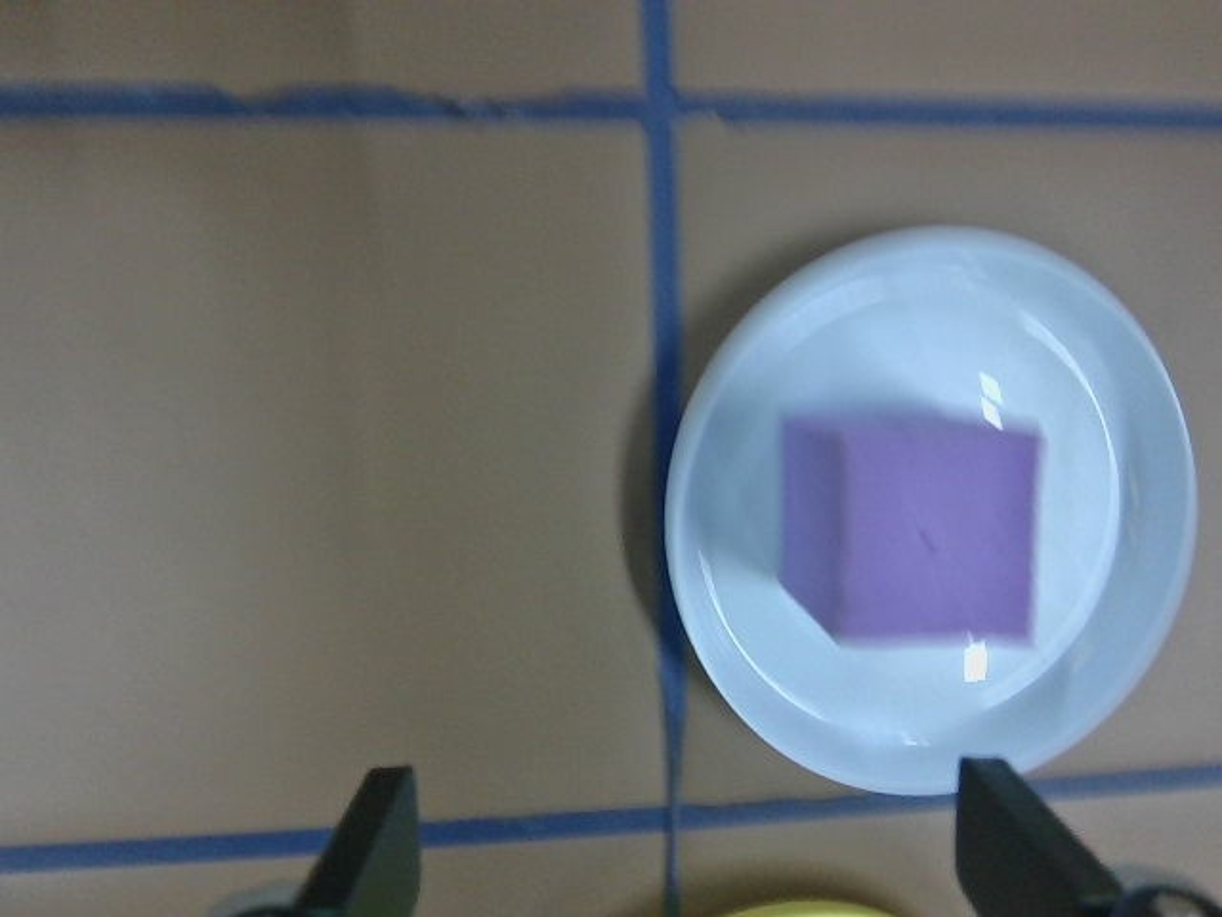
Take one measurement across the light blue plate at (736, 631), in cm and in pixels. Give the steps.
Physical size ≈ 19.3 cm
Edge pixels: (673, 588), (1186, 432)
Size in the image = sqrt((1186 - 673)^2 + (588 - 432)^2) = 536 px
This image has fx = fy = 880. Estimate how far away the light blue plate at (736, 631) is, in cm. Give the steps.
Distance from the camera = focal length * physical size / size in the image = 880 * 19.3 / 536 = 31.7 cm
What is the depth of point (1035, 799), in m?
0.128
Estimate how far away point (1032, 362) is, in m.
0.312
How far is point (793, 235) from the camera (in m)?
0.303
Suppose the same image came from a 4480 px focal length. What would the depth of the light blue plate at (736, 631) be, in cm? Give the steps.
Distance from the camera = focal length * physical size / size in the image = 4480 * 19.3 / 536 = 161.3 cm
